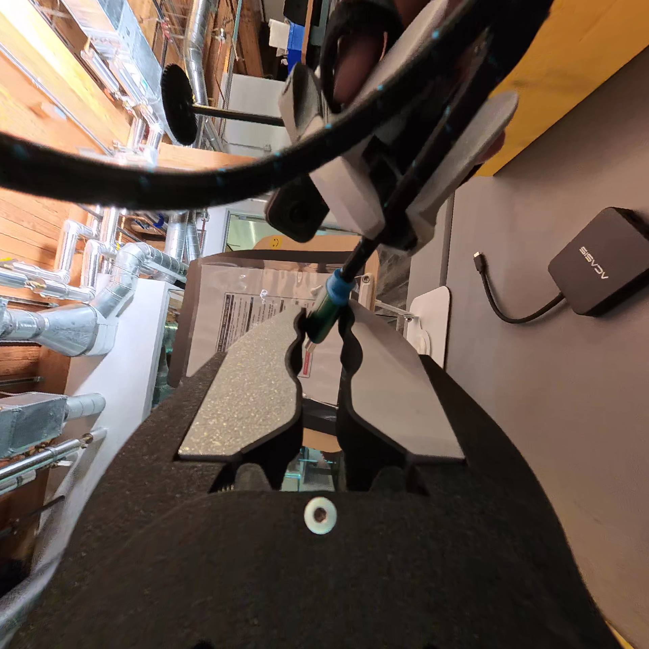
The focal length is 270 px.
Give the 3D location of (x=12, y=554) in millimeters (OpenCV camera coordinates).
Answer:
(-2826, 2088, 2468)

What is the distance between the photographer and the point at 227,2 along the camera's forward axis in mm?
4078

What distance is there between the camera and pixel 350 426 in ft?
0.232

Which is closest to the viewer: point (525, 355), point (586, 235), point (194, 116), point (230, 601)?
point (230, 601)

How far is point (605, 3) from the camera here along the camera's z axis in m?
0.169

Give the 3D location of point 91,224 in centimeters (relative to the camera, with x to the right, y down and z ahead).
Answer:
(-220.3, -94.6, 257.8)

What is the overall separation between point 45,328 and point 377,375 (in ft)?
9.232

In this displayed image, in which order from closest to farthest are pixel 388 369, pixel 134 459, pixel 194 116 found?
pixel 134 459
pixel 388 369
pixel 194 116

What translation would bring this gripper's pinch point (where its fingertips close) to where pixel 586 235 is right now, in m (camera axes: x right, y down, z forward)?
(0.203, -0.060, 0.066)

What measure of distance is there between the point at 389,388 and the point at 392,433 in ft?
0.051

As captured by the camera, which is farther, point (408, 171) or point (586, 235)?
point (586, 235)

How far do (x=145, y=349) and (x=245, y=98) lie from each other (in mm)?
4879

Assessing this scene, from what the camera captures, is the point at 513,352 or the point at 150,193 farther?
the point at 513,352

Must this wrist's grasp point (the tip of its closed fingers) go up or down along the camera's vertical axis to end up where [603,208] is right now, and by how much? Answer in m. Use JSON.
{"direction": "up", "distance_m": 0.083}

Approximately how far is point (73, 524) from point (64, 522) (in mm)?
77

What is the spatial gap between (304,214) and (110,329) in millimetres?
3071

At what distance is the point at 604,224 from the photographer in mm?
198

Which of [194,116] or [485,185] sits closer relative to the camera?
[485,185]

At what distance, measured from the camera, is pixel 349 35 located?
100 millimetres

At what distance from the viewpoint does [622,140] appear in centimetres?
20.5

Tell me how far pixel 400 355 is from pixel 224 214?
463.7 cm

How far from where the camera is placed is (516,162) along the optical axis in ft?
1.049

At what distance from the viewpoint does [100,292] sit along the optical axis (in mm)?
2465

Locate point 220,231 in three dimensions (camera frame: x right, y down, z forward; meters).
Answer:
(-1.567, -1.409, 4.104)

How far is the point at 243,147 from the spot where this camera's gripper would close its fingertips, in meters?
5.886

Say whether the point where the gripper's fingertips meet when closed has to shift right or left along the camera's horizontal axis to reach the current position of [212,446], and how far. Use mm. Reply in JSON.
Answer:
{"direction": "left", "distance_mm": 25}

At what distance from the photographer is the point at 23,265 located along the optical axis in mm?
1955
